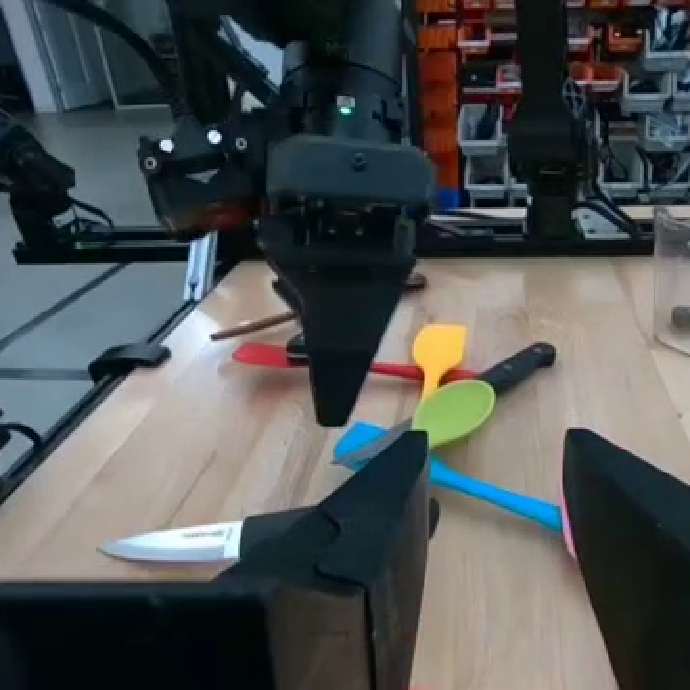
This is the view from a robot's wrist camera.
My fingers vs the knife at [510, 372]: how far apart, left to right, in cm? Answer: To line the gripper up with the knife at [510, 372], it needs to move 4.2 centimeters right.
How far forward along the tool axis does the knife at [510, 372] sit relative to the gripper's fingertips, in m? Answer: Moving straight along its axis, the tool tip reaches the level of the knife at [510, 372] after 0.318 meters.
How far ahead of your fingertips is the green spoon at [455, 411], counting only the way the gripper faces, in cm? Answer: Counting only the direction the gripper points, the green spoon at [455, 411] is ahead of the jaw tips by 25.0 centimeters.
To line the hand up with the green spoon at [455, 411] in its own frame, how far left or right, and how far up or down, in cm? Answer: The sideways and vertical offset from the gripper's axis to the green spoon at [455, 411] is 0.1 centimeters right and 11.6 centimeters down.
